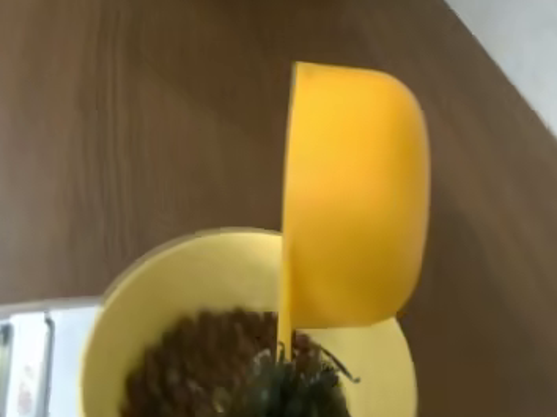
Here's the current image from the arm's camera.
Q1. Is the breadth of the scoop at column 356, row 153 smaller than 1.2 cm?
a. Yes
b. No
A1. b

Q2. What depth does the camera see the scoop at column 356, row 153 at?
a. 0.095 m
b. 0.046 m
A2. a

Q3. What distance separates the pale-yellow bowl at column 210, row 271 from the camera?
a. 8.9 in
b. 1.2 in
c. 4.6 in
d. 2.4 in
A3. a

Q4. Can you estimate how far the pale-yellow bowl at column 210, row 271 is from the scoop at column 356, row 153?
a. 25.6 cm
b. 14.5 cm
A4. b

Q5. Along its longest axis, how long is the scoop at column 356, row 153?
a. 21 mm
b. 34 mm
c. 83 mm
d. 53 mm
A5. d

